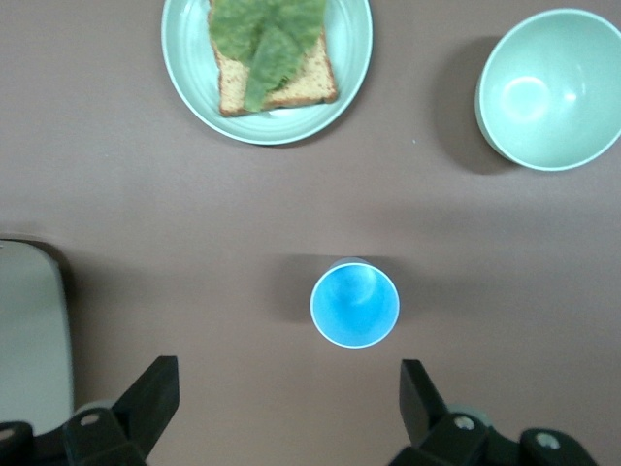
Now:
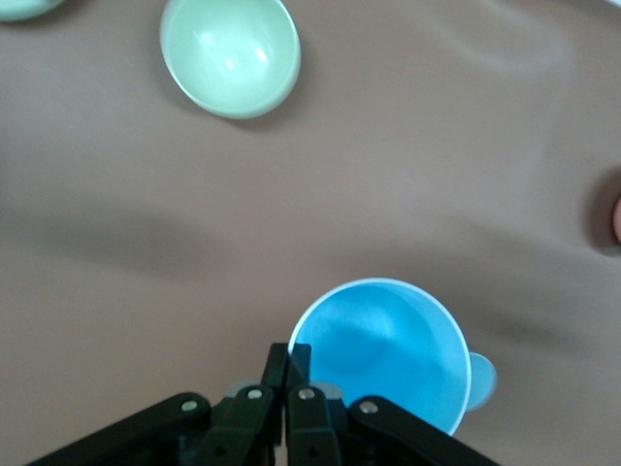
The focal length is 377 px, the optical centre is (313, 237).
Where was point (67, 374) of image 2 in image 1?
[269, 390]
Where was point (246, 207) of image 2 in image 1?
[439, 208]
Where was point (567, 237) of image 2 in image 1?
out of view
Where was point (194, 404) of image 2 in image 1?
on the gripper
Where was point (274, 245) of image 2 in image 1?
[470, 246]
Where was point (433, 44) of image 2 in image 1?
out of view
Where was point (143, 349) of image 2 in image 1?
[340, 362]
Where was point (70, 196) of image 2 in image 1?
[260, 215]
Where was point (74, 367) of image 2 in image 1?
[275, 383]
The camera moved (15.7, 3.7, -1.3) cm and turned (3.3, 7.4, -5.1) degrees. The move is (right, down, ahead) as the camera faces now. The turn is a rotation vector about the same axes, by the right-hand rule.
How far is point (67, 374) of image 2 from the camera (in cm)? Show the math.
In image 1: (269, 390)
Lens distortion: small
With the camera's turn undone = (269, 390) rotated by (-3.3, -7.4, 5.1) degrees = (202, 413)
Shift in x = 202 - 67 = 135 px
Pixels from centre = 202 - 313 = -111 px
Depth = (focal length × move right - pixels from centre × move ahead) / shift = (377 × 15.7 - (-111) × (-1.3)) / 135 = (5918.9 - 144.3) / 135 = 5774.6 / 135 = 42.8 cm
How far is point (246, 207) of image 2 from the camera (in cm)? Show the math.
In image 1: (439, 208)
Lens distortion: small
With the camera's turn undone = (439, 208) rotated by (-3.3, -7.4, 5.1) degrees = (388, 239)
Shift in x = 388 - 246 = 142 px
Pixels from centre = 388 - 313 = 75 px
Depth = (focal length × move right - pixels from centre × move ahead) / shift = (377 × 15.7 - 75 × (-1.3)) / 142 = (5918.9 - (-97.5)) / 142 = 6016.4 / 142 = 42.4 cm
